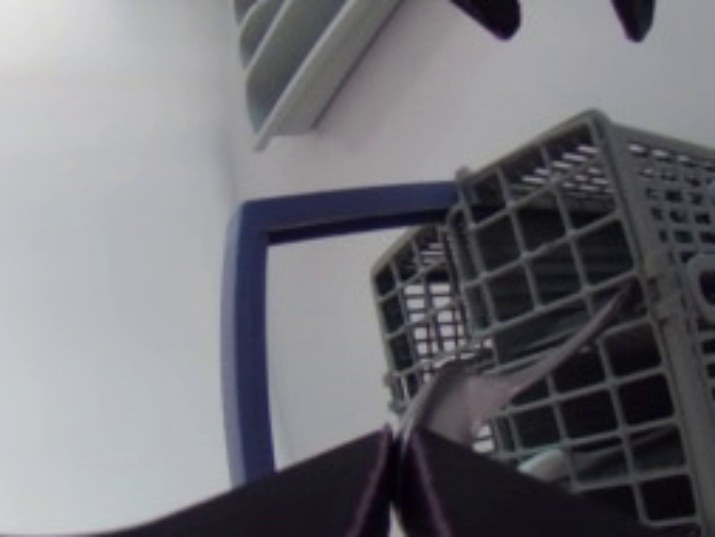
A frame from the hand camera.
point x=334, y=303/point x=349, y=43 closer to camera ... Point x=349, y=43.
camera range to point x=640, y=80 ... 11.5in.
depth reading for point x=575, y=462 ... 7.7in.
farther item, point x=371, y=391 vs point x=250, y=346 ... Point x=371, y=391.
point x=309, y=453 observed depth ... 26.1in.
